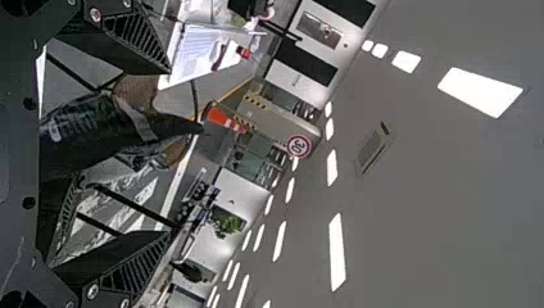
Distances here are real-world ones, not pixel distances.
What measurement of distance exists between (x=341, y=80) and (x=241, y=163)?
4338 millimetres

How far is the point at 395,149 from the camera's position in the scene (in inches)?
141.61

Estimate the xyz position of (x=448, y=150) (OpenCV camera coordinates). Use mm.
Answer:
(1657, -17, 2600)

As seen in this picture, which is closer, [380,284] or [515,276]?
[515,276]

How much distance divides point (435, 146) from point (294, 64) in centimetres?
670.4

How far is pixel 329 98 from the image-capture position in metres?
9.278

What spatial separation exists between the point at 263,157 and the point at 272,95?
2.108 meters

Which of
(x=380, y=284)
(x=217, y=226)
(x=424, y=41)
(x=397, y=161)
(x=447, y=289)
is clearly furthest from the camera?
(x=217, y=226)

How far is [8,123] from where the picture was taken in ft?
0.282

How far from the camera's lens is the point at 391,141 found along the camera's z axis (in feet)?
12.502

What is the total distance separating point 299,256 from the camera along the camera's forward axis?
5.019 meters

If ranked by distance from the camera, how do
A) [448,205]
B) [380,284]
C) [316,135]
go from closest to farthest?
1. [448,205]
2. [380,284]
3. [316,135]

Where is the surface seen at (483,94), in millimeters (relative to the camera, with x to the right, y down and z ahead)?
(1905, -529, 2492)

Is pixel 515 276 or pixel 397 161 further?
pixel 397 161

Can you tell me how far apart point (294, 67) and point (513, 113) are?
7.299 metres

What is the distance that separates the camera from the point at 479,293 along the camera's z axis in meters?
1.700

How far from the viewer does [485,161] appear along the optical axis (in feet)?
6.994

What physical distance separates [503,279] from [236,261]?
29.408 ft

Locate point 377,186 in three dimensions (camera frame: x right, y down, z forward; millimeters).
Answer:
(1359, 442, 3584)

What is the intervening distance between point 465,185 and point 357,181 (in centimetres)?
207.7

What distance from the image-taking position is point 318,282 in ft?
12.431

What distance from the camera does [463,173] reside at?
7.486ft

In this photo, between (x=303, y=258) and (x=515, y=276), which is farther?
(x=303, y=258)
